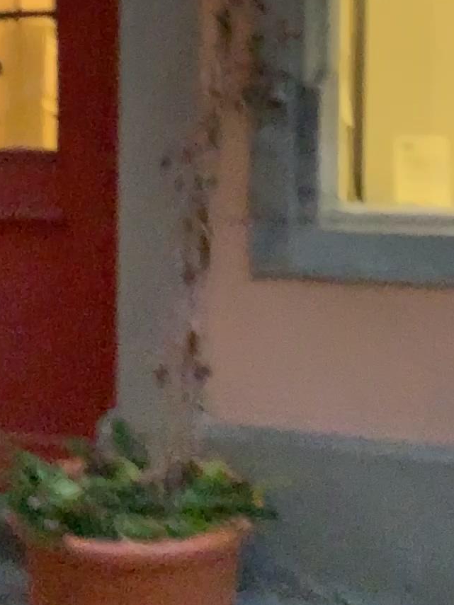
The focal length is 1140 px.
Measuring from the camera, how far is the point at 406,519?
2.64 meters

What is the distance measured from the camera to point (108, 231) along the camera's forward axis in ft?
10.2

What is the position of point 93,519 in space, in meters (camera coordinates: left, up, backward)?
(0.28, -0.45, -2.50)

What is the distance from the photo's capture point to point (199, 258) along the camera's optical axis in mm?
2766

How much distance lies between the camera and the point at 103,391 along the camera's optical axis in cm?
318

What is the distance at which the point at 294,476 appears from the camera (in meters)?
2.75

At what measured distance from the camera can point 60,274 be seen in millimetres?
3176

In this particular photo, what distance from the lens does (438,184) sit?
10.8ft

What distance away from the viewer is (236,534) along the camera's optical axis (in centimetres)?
256

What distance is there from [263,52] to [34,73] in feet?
6.96

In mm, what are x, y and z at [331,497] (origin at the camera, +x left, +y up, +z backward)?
(-245, -450, -2714)

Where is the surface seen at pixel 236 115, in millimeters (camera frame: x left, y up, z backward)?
(-21, 447, -2699)

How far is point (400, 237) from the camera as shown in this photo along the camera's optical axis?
2.58m
